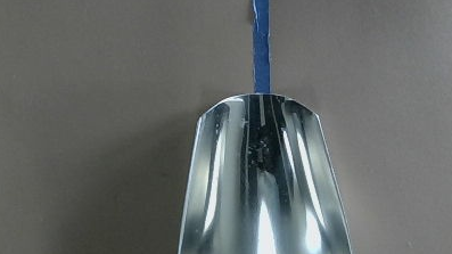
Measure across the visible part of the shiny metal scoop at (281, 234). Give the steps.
True size ≈ 9.6 cm
Opposite edges: (181, 234), (347, 234)
Size in the image = 347 - 181 = 166 px
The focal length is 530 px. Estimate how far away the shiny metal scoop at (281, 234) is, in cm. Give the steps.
Depth = focal length · true size / size in the image = 530 · 9.6 / 166 = 30.7 cm
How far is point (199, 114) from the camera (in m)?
0.323
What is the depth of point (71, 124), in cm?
32.5
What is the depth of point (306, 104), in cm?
32.3
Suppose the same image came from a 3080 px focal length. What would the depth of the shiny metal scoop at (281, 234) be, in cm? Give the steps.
Depth = focal length · true size / size in the image = 3080 · 9.6 / 166 = 178.1 cm
